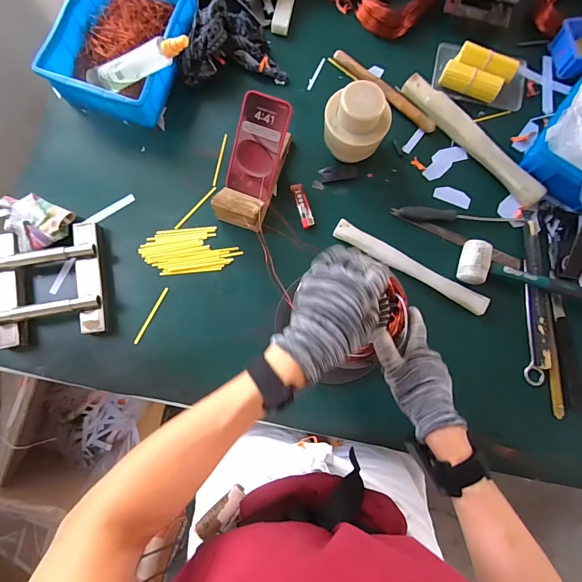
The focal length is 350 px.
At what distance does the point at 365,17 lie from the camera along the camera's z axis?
72.4cm

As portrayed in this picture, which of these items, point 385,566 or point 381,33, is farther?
point 381,33

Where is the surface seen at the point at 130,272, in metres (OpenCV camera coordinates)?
(-0.286, -0.033, 0.623)

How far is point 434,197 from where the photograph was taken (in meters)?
0.664

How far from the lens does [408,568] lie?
0.785 feet

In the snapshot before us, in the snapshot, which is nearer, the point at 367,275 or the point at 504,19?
the point at 367,275

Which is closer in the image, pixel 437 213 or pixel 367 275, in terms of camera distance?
pixel 367 275

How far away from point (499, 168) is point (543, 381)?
1.270 feet

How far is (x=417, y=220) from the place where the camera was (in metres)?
0.660

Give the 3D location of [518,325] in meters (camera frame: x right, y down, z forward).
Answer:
(0.395, 0.059, 0.609)

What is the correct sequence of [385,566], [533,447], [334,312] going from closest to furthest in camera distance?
[385,566], [334,312], [533,447]

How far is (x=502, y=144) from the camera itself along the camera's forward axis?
66.2cm

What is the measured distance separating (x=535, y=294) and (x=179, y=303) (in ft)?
2.056

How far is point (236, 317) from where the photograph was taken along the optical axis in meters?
0.599

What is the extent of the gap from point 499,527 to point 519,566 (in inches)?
1.19

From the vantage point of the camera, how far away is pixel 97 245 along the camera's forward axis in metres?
0.599

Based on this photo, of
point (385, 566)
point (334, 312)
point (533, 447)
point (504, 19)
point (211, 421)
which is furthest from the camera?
point (504, 19)

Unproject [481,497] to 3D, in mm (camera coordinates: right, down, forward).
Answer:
(185, 201, 341)

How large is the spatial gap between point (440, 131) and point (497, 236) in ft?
0.750

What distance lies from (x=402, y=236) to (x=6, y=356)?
71.9 cm

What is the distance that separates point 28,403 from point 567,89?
1.385 metres

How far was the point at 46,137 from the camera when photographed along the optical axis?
0.665 meters

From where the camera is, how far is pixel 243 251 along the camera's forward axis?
0.635 m
